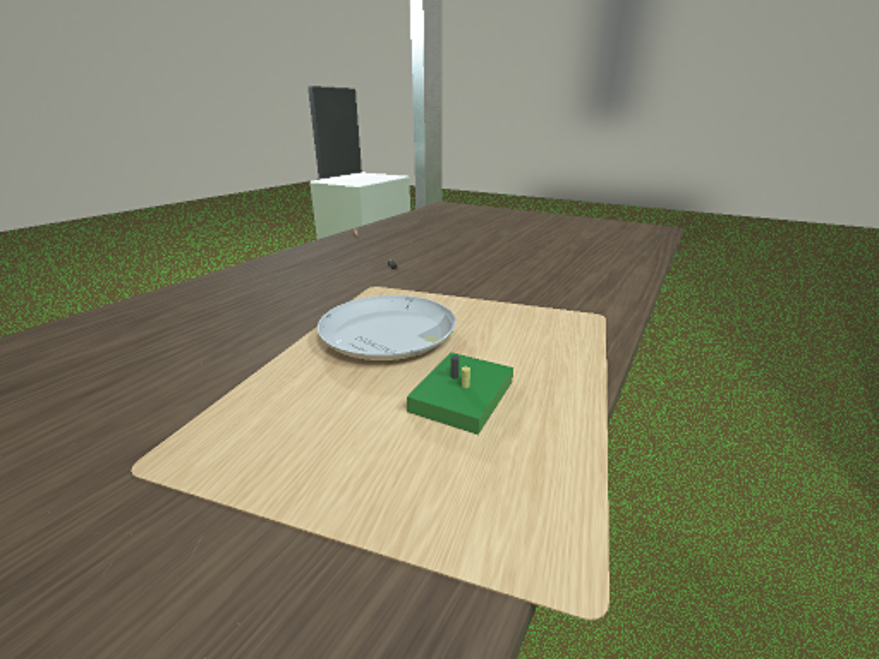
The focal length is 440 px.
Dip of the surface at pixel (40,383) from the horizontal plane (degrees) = 0
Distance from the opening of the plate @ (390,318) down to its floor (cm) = 1.5
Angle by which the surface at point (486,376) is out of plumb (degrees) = 90
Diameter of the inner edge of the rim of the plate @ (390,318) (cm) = 14.7
